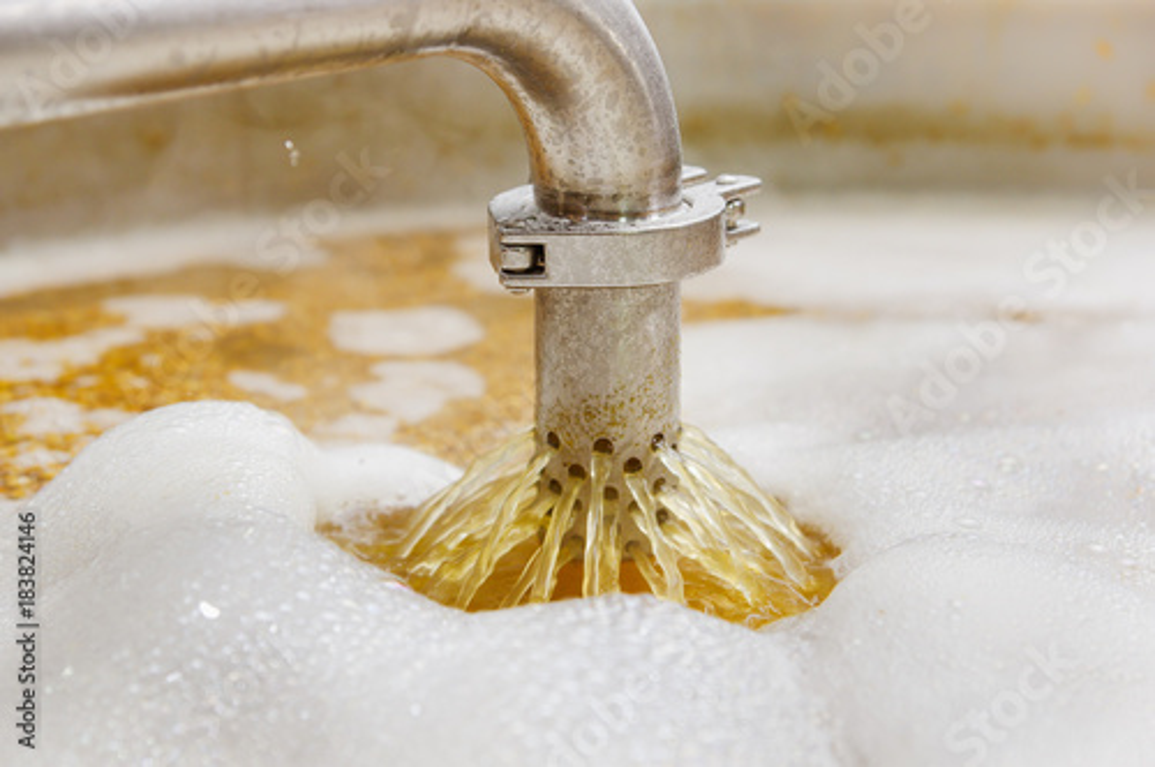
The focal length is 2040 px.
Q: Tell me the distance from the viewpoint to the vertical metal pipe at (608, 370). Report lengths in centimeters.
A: I'd estimate 65.6cm.
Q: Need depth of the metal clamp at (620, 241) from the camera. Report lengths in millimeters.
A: Around 625mm.
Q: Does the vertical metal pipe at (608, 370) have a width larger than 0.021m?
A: Yes
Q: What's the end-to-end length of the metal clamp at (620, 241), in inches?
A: It measures roughly 3.2in.
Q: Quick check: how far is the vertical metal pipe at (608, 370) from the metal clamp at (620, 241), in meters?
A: ~0.050m
